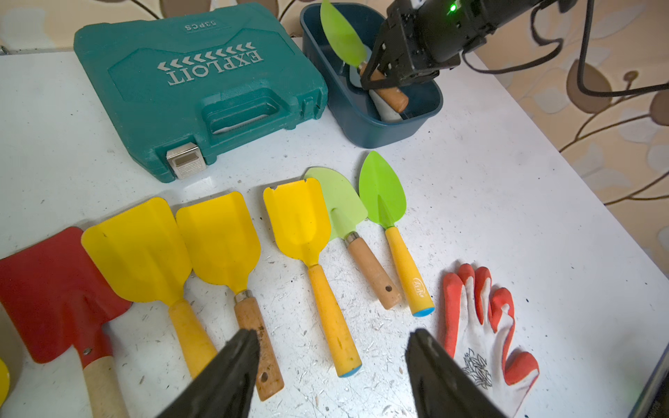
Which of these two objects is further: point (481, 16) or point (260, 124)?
point (260, 124)

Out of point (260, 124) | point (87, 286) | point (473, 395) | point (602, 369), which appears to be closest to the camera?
point (473, 395)

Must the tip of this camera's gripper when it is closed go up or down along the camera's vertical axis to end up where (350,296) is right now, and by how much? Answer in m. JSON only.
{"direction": "down", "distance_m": 0.046}

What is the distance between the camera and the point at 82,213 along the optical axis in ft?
0.79

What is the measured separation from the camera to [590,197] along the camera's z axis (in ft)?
1.50

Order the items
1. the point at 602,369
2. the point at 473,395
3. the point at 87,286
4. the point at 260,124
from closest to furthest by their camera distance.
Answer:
the point at 473,395 → the point at 87,286 → the point at 260,124 → the point at 602,369

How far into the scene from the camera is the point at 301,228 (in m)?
0.28

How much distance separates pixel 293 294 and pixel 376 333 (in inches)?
4.02

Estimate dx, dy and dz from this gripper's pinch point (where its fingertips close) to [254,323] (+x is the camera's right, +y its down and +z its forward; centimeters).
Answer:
(-7.4, 5.2, 12.5)

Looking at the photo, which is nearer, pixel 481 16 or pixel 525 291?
pixel 481 16

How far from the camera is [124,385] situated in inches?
7.74

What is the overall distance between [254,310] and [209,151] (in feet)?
0.56

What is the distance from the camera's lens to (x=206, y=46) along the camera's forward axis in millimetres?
295

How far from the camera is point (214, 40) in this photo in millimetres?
301

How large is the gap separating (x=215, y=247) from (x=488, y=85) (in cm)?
63.5

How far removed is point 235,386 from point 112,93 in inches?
12.16

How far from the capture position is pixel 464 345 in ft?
0.88

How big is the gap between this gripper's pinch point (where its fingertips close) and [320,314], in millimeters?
159

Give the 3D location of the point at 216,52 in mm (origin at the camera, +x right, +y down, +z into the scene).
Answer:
(-148, -185, 295)

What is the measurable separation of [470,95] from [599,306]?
16.11 inches

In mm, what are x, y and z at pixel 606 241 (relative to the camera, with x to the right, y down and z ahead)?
(489, 55, 418)

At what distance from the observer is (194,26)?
304mm

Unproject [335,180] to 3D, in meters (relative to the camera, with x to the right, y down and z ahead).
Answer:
(0.003, -0.035, 0.318)

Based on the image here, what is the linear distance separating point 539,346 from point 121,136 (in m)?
0.54

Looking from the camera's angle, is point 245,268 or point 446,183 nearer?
point 245,268

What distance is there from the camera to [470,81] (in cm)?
52.1

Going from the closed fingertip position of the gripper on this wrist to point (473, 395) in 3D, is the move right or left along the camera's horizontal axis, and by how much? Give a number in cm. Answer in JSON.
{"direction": "right", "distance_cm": 3.6}
